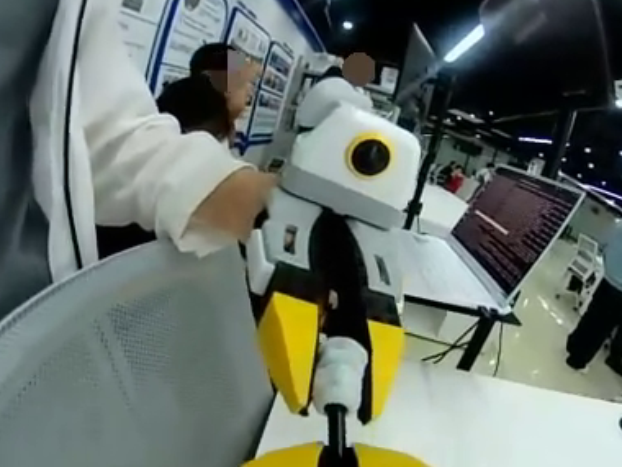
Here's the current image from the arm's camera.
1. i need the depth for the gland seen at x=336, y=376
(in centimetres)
Roughly 11.7cm.
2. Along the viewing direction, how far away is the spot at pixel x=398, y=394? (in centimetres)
Roughly 47.6cm.
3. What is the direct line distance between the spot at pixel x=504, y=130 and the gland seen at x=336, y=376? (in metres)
Roughly 5.451m.
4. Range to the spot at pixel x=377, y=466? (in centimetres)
Roughly 8.4cm.
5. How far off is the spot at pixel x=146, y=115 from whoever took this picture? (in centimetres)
Roughly 31.2cm.
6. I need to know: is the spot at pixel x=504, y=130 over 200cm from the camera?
Yes.
